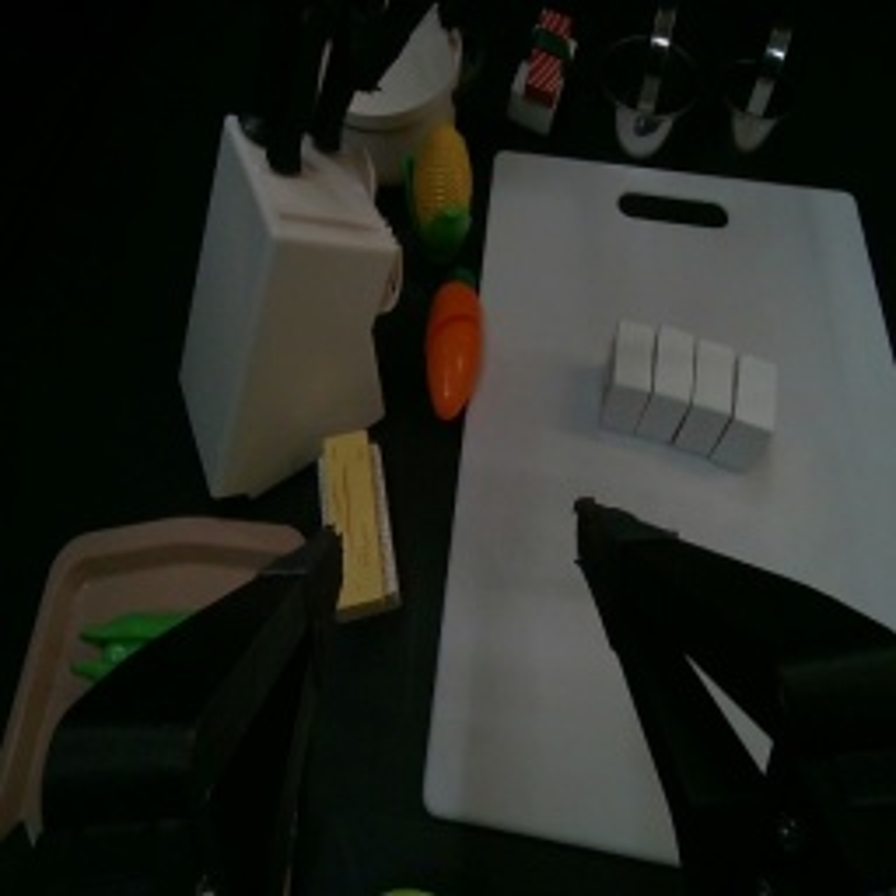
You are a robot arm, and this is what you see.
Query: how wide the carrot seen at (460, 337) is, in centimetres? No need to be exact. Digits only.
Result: 3
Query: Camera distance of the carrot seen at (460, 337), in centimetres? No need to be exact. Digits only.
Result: 33
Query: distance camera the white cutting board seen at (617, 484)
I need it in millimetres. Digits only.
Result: 320
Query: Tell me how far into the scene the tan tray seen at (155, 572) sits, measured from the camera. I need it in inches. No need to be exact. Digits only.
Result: 12
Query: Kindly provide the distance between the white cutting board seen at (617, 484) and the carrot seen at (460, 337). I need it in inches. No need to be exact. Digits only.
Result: 4
